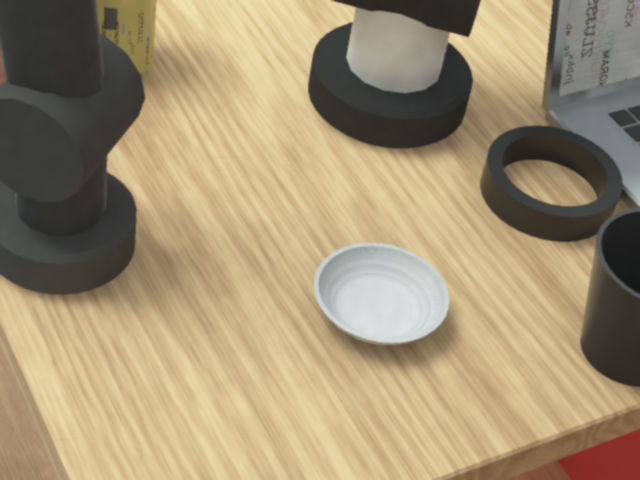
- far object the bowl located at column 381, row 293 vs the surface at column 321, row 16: surface at column 321, row 16
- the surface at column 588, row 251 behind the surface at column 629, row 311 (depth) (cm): 13.6
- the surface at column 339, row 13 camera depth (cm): 106.4
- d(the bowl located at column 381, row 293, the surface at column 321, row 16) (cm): 31.3
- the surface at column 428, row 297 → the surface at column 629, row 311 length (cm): 13.2
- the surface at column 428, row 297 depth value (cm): 83.1
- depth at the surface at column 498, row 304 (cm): 84.8
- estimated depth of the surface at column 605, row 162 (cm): 93.1
